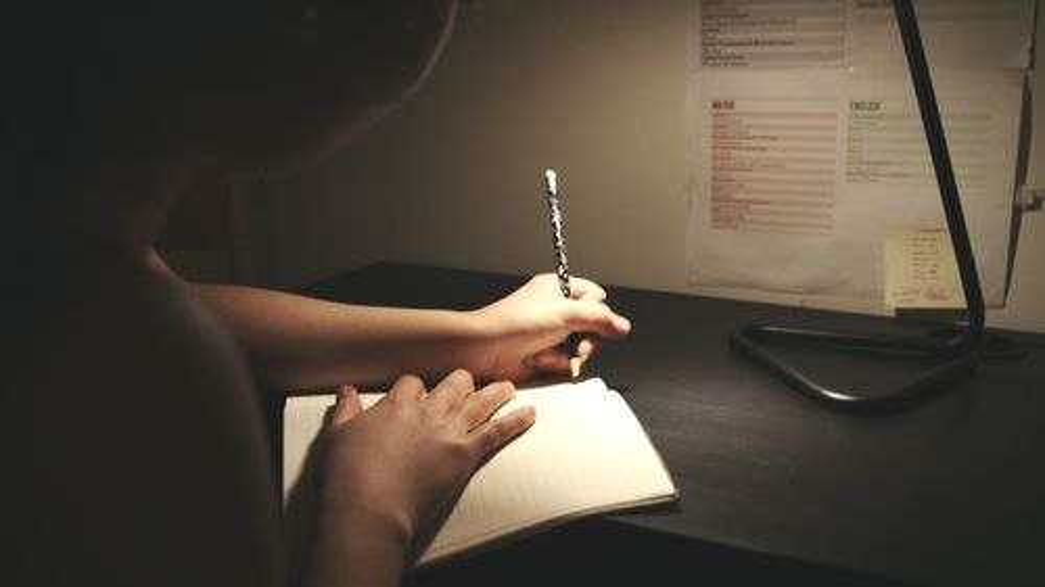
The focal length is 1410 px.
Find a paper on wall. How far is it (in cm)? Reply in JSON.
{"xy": [841, 174], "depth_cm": 123.4}
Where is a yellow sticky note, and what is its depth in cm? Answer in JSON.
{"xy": [922, 268], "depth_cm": 121.8}
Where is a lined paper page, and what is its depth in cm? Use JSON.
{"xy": [531, 466], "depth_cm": 91.4}
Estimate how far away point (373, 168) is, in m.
1.478
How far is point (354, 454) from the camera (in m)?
0.879
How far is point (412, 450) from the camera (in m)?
0.889
